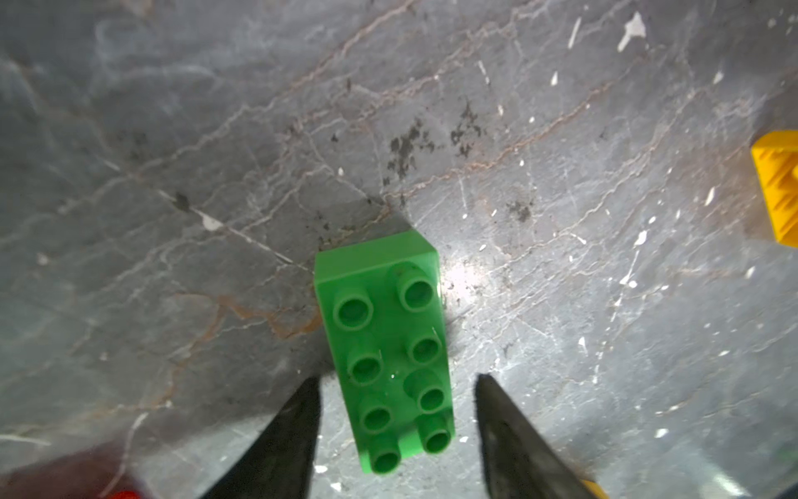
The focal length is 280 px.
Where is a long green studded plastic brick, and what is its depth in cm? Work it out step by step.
Position in the image: (378, 293)
Opposite edges: (335, 367), (444, 341)
Size in the image = sqrt((444 - 335)^2 + (367 - 341)^2) = 112 px
Real size ≈ 2.9 cm
Depth = focal length * real size / size in the image = 280 * 2.9 / 112 = 7.2 cm
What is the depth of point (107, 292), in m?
0.071
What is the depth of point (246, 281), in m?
0.080
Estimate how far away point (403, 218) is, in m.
0.087
